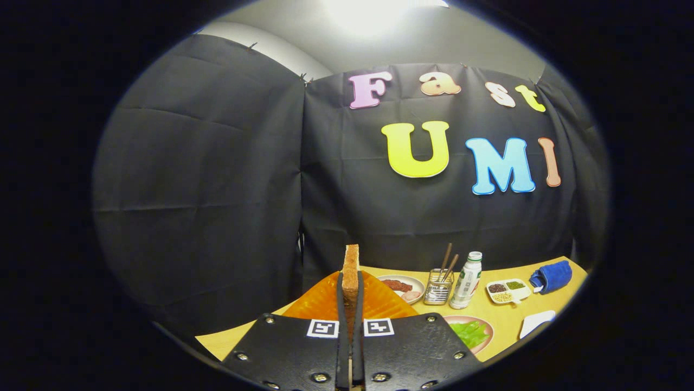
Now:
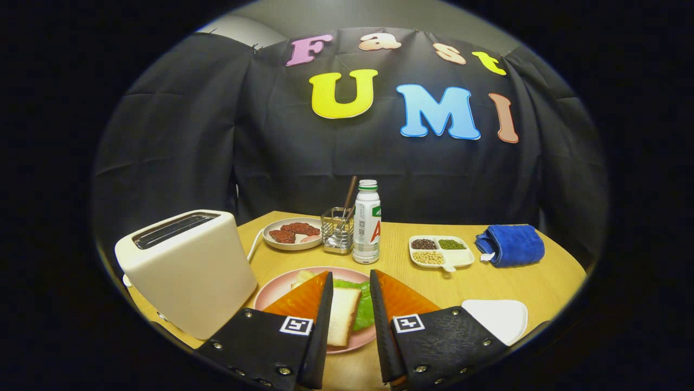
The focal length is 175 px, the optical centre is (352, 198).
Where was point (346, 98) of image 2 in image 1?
[423, 155]
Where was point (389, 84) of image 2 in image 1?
[457, 138]
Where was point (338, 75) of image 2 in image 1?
[411, 126]
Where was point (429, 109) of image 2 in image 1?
[495, 165]
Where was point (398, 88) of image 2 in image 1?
[467, 142]
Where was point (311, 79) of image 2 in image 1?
[383, 129]
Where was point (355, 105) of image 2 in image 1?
[433, 164]
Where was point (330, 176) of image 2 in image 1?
[412, 236]
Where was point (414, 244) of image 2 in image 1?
[490, 289]
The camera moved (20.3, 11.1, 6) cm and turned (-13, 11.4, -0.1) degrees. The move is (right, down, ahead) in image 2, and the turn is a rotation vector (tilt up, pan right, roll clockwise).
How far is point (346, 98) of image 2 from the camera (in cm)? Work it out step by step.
Same point in image 1: (423, 155)
Lens distortion: too large to triangulate
Depth ≈ 63.7 cm
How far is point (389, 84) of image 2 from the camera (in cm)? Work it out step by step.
Same point in image 1: (457, 138)
Lens distortion: too large to triangulate
Depth ≈ 58.9 cm
